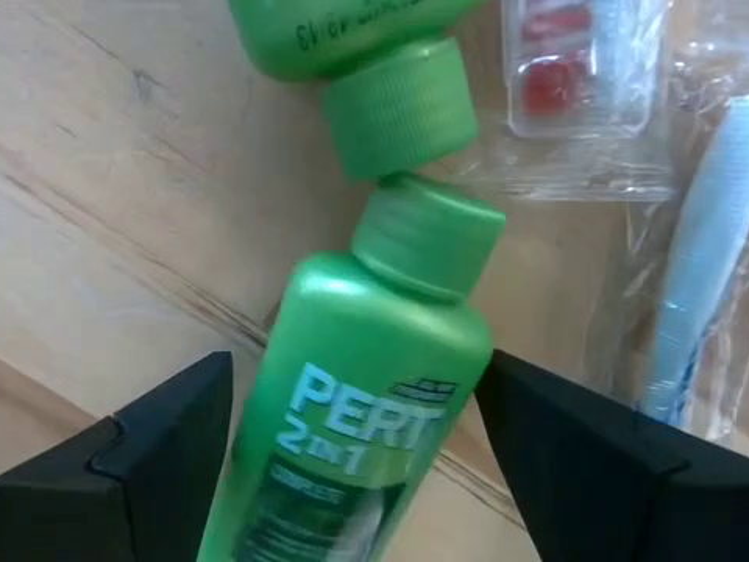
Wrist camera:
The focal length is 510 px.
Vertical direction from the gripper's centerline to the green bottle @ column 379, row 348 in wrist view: up
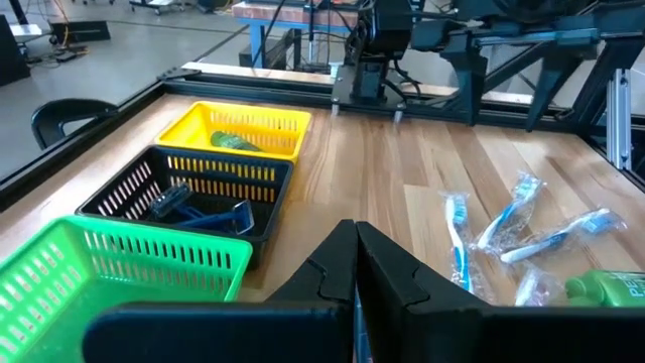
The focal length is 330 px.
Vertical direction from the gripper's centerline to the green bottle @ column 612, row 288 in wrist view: down
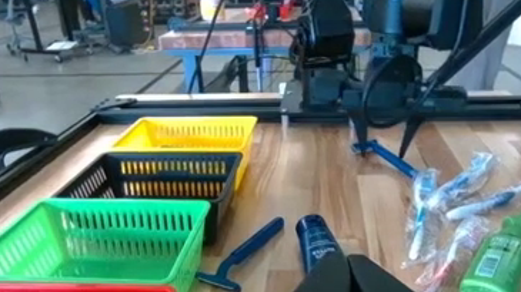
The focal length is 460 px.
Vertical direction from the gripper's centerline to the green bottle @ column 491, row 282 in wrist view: down
